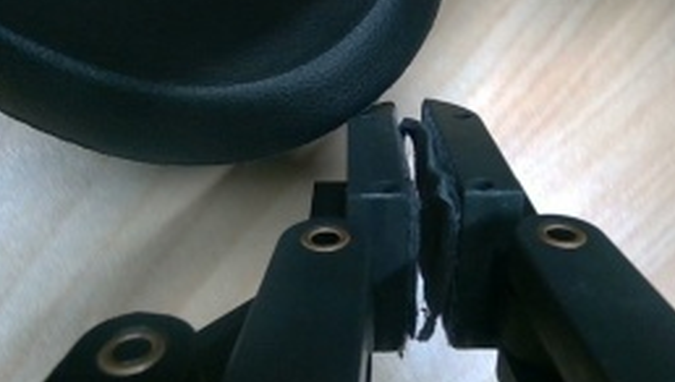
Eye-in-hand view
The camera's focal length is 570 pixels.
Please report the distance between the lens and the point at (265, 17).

0.091 metres

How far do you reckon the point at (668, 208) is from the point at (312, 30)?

0.103 metres

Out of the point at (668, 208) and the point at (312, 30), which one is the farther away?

The point at (668, 208)

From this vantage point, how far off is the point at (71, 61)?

0.084 metres

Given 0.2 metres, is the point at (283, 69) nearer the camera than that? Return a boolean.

True

